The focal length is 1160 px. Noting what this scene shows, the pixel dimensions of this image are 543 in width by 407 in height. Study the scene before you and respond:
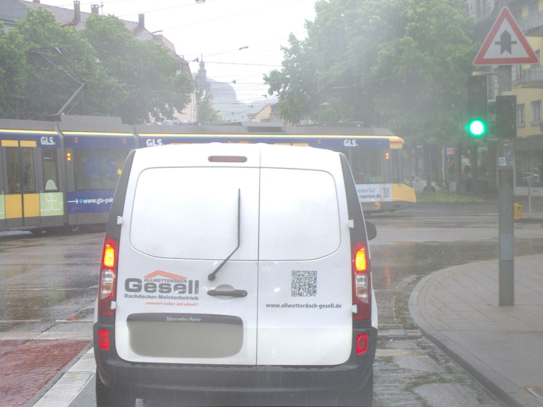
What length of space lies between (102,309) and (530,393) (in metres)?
3.19

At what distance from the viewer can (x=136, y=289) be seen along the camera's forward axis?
6.83m

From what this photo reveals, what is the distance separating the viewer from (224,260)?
270 inches

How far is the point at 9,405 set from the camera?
6.83 metres

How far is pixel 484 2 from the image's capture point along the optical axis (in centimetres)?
1201

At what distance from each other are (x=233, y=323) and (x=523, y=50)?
8.96 meters

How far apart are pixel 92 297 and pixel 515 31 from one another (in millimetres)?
9237

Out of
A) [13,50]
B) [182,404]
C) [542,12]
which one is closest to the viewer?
[182,404]

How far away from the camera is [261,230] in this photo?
6857 mm

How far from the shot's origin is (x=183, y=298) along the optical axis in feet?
22.7

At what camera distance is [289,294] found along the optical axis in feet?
22.4

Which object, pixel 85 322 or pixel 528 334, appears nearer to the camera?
pixel 85 322

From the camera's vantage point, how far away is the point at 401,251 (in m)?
6.86

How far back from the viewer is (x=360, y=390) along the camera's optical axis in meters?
6.85

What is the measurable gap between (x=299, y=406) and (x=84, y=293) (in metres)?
1.43

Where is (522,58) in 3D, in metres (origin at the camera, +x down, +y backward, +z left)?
(-1.82, -14.69, -3.17)

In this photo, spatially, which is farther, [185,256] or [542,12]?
[542,12]

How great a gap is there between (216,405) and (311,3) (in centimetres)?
239

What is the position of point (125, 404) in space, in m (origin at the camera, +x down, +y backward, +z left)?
(1.16, -6.78, 0.85)

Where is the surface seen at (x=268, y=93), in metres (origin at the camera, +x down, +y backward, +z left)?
(-0.65, -6.85, 0.02)

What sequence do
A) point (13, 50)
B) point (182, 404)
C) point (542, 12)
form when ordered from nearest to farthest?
point (182, 404)
point (542, 12)
point (13, 50)

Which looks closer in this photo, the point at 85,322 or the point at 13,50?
the point at 85,322

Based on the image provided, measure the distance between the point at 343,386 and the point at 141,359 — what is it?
120 centimetres
